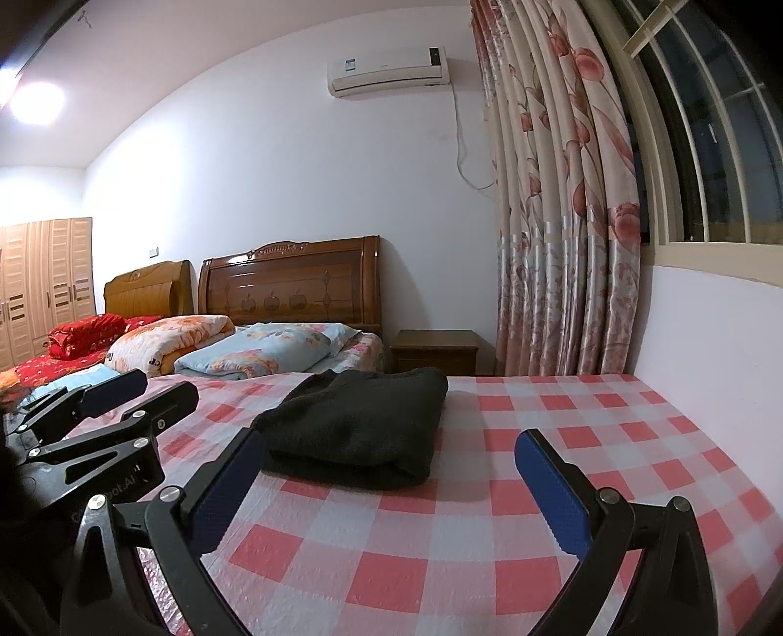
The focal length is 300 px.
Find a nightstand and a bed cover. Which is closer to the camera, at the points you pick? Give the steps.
Nightstand: at (449, 350), depth ≈ 159.2 cm
Bed cover: at (458, 555), depth ≈ 20.4 cm
Compare the depths: 20.4 < 159.2
Answer: bed cover
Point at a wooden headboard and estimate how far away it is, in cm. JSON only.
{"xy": [327, 281], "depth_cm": 190.7}
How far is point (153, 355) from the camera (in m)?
1.008
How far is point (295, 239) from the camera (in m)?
1.976
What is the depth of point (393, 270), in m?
1.912
